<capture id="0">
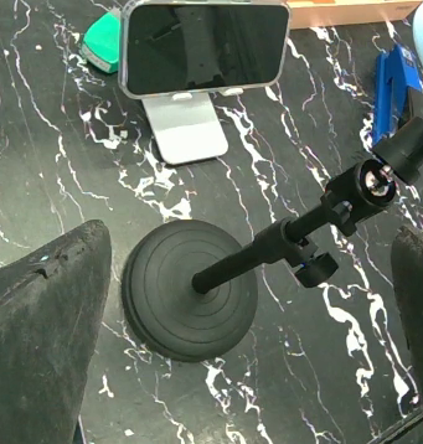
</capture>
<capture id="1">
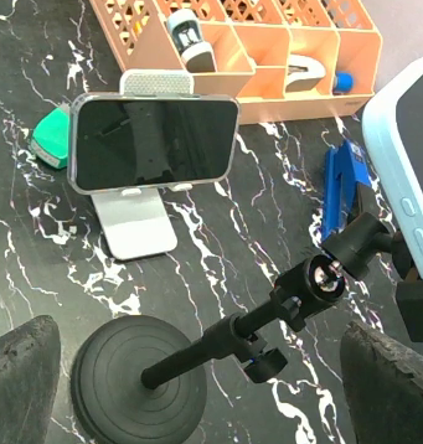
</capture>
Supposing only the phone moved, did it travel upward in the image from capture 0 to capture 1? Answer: No
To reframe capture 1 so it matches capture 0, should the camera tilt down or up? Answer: Down
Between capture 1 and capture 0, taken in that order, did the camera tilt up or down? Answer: Down
